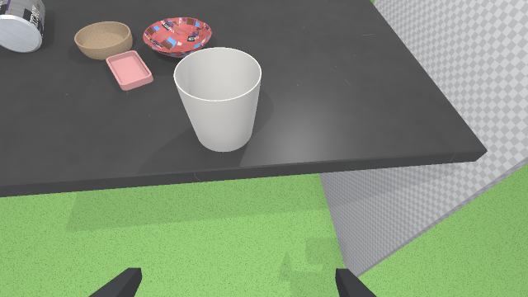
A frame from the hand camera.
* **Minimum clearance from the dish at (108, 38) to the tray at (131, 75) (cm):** 0.8 cm
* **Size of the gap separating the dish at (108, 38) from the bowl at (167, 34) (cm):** 3.4 cm
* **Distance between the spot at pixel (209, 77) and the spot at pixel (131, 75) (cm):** 17.1 cm
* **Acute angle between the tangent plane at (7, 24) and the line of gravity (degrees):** 0°
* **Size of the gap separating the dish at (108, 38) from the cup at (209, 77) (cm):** 21.7 cm
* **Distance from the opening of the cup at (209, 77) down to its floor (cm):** 9.6 cm
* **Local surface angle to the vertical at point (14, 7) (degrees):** 68°
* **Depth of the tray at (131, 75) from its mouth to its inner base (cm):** 0.8 cm
